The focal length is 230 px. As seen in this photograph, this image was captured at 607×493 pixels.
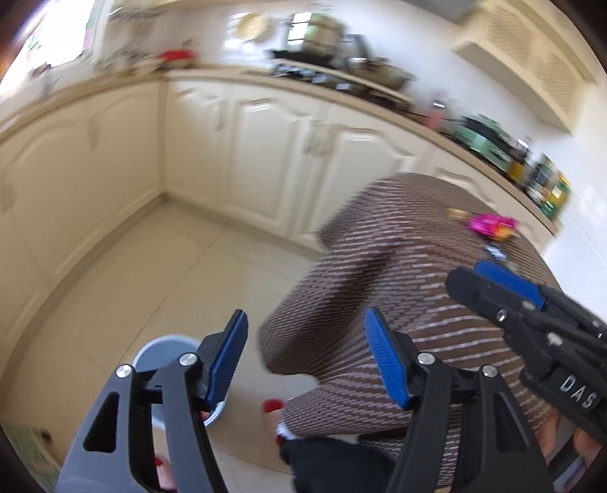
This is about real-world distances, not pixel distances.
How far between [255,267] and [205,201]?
0.452 metres

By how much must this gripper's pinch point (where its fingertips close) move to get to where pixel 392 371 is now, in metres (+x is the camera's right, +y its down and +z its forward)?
(0.034, 0.010, -0.054)

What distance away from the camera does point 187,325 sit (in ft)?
2.524

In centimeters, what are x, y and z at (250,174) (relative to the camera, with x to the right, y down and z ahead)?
(-24.1, -34.6, 95.9)

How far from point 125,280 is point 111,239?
0.862 ft

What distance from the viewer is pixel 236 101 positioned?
29.68 inches

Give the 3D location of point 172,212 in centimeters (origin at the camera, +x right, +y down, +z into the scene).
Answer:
(-76.5, -23.3, 117.0)

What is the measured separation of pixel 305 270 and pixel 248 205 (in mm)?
413

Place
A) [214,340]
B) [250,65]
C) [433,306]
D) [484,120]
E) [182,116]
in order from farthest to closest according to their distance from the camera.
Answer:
[250,65], [182,116], [484,120], [433,306], [214,340]

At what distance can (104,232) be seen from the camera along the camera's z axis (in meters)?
0.799

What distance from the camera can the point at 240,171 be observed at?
3.141ft

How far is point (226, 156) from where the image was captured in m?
0.929

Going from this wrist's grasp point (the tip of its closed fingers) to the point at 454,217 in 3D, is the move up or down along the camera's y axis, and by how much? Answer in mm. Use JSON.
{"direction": "up", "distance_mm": 90}

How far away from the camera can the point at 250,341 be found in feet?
2.633

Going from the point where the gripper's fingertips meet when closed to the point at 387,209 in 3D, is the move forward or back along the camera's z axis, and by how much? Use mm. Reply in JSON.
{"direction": "forward", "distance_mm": 153}

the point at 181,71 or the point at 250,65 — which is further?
the point at 250,65

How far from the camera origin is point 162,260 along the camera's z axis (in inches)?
36.91

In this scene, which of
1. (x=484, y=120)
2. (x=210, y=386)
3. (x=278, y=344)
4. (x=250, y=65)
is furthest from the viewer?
(x=250, y=65)

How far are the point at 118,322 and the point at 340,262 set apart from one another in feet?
2.919

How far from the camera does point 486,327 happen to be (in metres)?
0.147

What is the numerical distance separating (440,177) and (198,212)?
3.931 ft

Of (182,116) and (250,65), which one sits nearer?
(182,116)

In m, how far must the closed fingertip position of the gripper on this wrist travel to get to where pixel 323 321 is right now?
0.223

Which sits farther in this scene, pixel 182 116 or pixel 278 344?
pixel 182 116

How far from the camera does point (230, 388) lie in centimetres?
65.3

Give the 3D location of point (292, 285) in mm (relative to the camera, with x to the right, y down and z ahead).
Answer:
(-59, 142, 1040)

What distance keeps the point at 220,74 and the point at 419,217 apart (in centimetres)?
92.0
